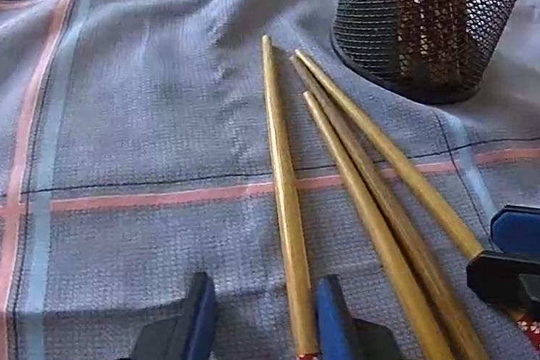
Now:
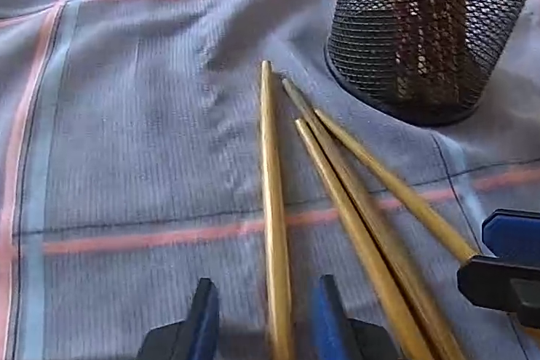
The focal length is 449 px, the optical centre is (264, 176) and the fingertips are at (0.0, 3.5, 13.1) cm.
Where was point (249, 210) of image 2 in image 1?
[254, 173]
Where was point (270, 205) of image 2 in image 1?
[276, 169]
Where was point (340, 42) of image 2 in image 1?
[345, 23]
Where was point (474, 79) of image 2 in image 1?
[475, 59]
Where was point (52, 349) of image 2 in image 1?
[54, 300]
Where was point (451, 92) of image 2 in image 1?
[452, 69]
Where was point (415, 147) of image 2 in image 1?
[417, 122]
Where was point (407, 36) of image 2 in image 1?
[409, 13]
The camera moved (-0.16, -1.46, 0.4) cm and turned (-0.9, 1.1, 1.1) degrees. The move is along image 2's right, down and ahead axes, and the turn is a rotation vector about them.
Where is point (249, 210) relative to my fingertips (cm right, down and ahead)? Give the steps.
Same point in image 1: (254, 173)
Lens distortion: small
With the camera's turn undone = (254, 173) rotated by (0.9, -1.1, -1.1) degrees = (245, 166)
Disparity in y = 166 - 210 = -44 px
Pixels from centre = 166 - 176 = -10 px
Depth = (focal length * move down - pixels from centre * move ahead) / disparity = (449 * (-1.46) - (-10) * 0.4) / (-44) = (-655.54 - (-4)) / (-44) = -651.54 / (-44) = 14.8 cm
Right of the camera = (x - centre x) * depth / focal length = (249 - 264) * 14.8 / 449 = -0.5 cm
Down from the camera = (y - centre y) * depth / focal length = (210 - 176) * 14.8 / 449 = 1.1 cm
Offset = (right, down, depth) - fingertips = (-0.5, 1.1, 14.8) - (0.0, 3.5, 13.1) = (-0.5, -2.4, 1.7) cm
Between the fingers? no
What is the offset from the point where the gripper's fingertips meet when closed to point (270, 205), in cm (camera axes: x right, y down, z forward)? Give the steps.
Same point in image 1: (276, 169)
Lens distortion: small
With the camera's turn undone = (276, 169) rotated by (0.9, -1.1, -1.1) degrees = (267, 162)
Disparity in y = 162 - 205 = -43 px
Pixels from centre = 162 - 176 = -14 px
Depth = (focal length * move down - pixels from centre * move ahead) / disparity = (449 * (-1.46) - (-14) * 0.4) / (-43) = (-655.54 - (-5.6)) / (-43) = -649.94 / (-43) = 15.1 cm
Right of the camera = (x - centre x) * depth / focal length = (270 - 264) * 15.1 / 449 = 0.2 cm
Down from the camera = (y - centre y) * depth / focal length = (205 - 176) * 15.1 / 449 = 1.0 cm
Offset = (right, down, depth) - fingertips = (0.2, 1.0, 15.1) - (0.0, 3.5, 13.1) = (0.2, -2.5, 2.0) cm
Between the fingers? no
